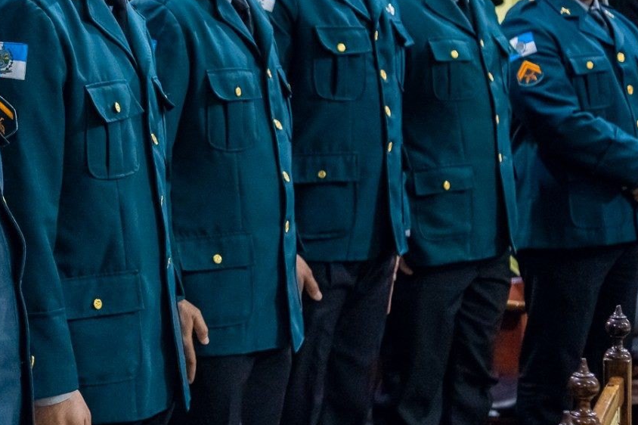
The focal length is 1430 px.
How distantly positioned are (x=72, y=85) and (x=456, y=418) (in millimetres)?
1603

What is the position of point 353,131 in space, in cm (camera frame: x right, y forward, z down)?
(7, 294, -16)

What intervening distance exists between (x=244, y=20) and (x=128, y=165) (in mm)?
643

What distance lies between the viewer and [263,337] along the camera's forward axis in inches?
99.7

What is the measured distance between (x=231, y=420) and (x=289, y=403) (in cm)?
33

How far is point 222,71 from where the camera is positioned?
2.53m

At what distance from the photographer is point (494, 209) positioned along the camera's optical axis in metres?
3.29

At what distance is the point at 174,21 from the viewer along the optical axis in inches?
99.8

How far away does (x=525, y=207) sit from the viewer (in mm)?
3679

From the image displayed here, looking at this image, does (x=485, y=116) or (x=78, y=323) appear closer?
(x=78, y=323)

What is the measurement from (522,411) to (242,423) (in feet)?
3.88

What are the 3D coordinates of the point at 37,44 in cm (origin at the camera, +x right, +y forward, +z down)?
(-41, 206, -24)

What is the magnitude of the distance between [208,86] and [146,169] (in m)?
0.36

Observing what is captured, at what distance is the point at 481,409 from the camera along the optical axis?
3413mm

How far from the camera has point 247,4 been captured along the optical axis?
2715mm

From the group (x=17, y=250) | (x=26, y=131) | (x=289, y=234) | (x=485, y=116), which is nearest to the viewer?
(x=17, y=250)

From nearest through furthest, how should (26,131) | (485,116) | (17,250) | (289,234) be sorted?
(17,250) → (26,131) → (289,234) → (485,116)

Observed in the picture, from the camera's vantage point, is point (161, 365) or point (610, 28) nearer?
point (161, 365)

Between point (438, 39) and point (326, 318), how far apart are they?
0.76 m

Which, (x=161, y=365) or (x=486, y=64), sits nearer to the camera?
(x=161, y=365)

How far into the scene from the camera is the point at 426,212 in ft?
10.5

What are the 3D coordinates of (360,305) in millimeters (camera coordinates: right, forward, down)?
(85, 2975, 191)

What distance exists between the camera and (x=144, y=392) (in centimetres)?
214
